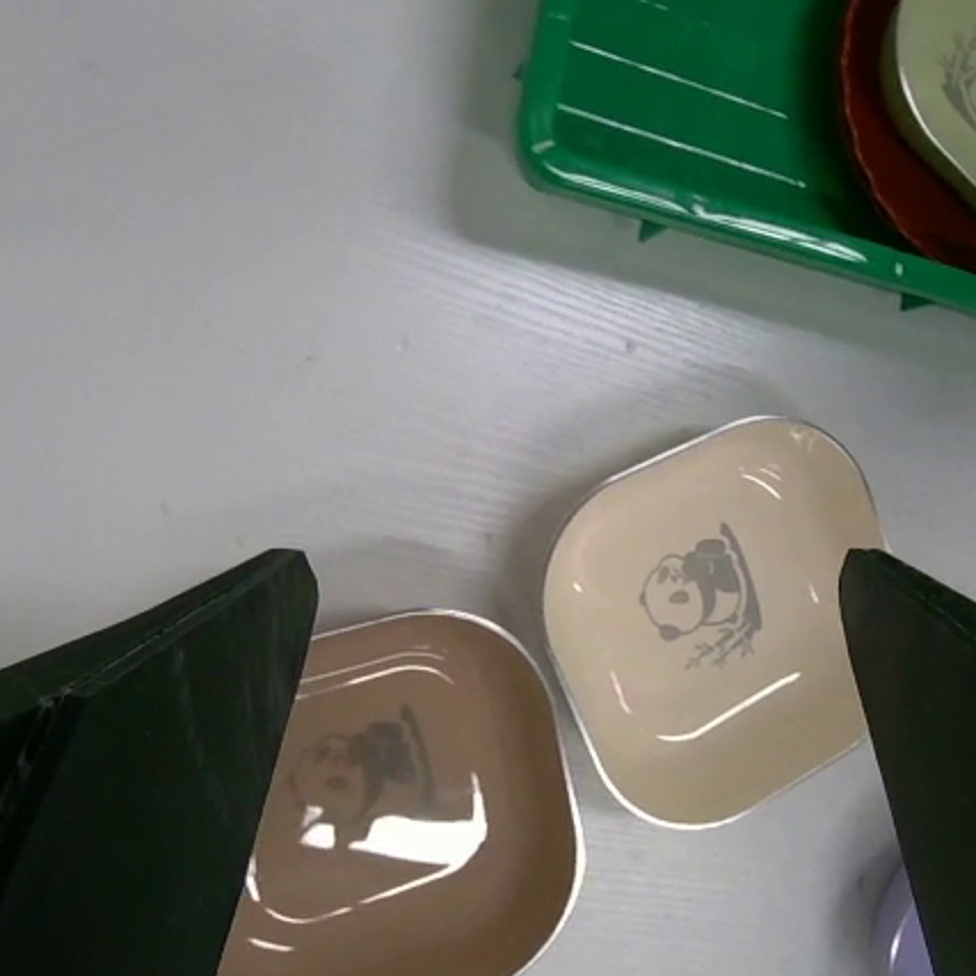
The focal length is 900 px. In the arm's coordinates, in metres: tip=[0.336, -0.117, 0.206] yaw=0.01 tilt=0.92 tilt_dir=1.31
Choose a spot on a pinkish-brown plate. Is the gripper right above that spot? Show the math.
Pinkish-brown plate: at (385, 826)
Spot straight below the gripper: (420, 508)
Gap right in the image ≈ -0.015 m
Gap up in the image ≈ -0.118 m
Image right, in the arm's axes = (cos(yaw), sin(yaw)) = (cos(0.01), sin(0.01)) = (1.000, 0.010)
Image up, in the arm's axes = (-sin(yaw), cos(yaw)) = (-0.010, 1.000)
Move = gap right × image right + gap up × image up = -0.015 × (1.000, 0.010) + (-0.118) × (-0.010, 1.000) = (-0.014, -0.118) m
New position = tip + move = (0.336, -0.117) + (-0.014, -0.118) = (0.322, -0.235) m
Distance to move = √((-0.014)² + (-0.118)²) = 0.119 m
Lined up (within 0.02 m)? 0.119 ≥ 0.02, so no
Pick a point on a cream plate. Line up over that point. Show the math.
Cream plate: at (716, 620)
Spot straight below the gripper: (420, 508)
Gap right in the image ≈ 0.121 m
Gap up in the image ≈ -0.049 m
Image right, in the arm's axes = (cos(yaw), sin(yaw)) = (cos(0.01), sin(0.01)) = (1.000, 0.010)
Image up, in the arm's axes = (-sin(yaw), cos(yaw)) = (-0.010, 1.000)
Move = gap right × image right + gap up × image up = 0.121 × (1.000, 0.010) + (-0.049) × (-0.010, 1.000) = (0.121, -0.048) m
New position = tip + move = (0.336, -0.117) + (0.121, -0.048) = (0.457, -0.165) m
Distance to move = √(0.121² + (-0.048)²) = 0.130 m
Already lined up (within 0.02 m)? 0.130 ≥ 0.02, so no
